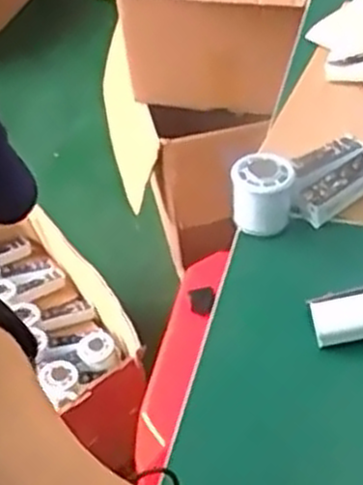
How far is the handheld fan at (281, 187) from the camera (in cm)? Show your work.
Opposite edges: (230, 172), (362, 147)
Actual span ≈ 13.0 cm
Span in the image = √((362 - 230)² + (172 - 147)²) = 134 px
Focal length ≈ 770 px
Depth = focal length · actual span / span in the image = 770 · 13.0 / 134 = 74.7 cm
